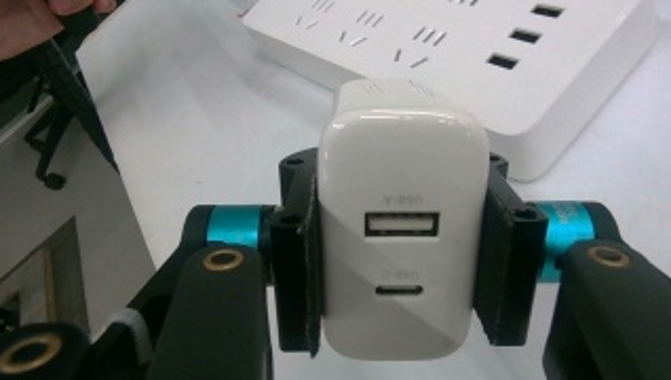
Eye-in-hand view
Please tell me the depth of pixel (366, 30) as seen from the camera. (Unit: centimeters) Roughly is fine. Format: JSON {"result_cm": 23}
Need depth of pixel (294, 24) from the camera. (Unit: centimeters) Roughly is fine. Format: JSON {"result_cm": 27}
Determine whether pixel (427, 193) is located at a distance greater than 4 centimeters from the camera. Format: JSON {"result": true}
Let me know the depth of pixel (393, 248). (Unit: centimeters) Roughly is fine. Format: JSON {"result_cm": 10}
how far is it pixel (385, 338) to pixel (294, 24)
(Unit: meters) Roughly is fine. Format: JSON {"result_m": 0.21}
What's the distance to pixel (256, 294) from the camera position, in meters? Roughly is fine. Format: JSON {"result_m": 0.07}
